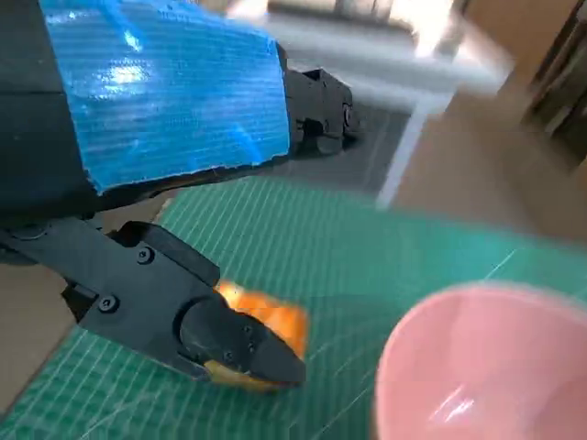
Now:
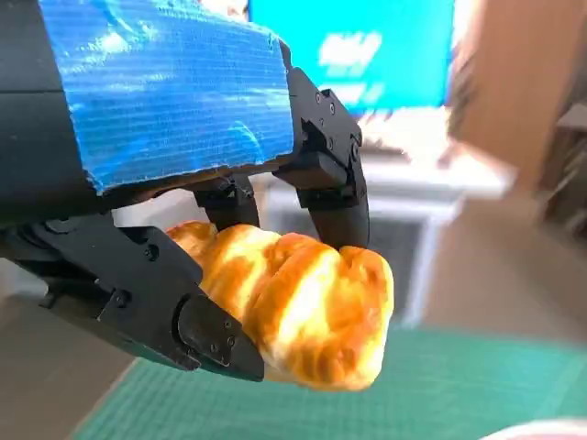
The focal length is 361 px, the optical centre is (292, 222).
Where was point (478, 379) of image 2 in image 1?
[437, 258]
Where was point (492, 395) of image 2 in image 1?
[445, 270]
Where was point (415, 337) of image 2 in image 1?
[392, 220]
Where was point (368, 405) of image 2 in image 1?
[347, 270]
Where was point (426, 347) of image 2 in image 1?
[400, 229]
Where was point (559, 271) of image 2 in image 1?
[528, 169]
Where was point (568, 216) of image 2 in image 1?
[553, 116]
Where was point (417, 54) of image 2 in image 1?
out of view
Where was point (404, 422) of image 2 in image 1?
[375, 284]
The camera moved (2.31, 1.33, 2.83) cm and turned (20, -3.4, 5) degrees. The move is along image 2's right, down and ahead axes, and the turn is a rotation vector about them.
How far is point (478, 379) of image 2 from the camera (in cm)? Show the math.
Same point in image 1: (437, 258)
Lens distortion: small
Without the rotation = (437, 258) rotated by (-20, 3.4, -5) degrees = (487, 382)
Shift in x = 487 - 478 = 9 px, too small to triangulate
Depth by eye ~ 30.9 cm
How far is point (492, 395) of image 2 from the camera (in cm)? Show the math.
Same point in image 1: (445, 270)
Lens distortion: small
Without the rotation = (445, 270) rotated by (-20, 3.4, -5) degrees = (500, 397)
Shift in x = 500 - 492 = 8 px, too small to triangulate
Depth by eye ~ 29.3 cm
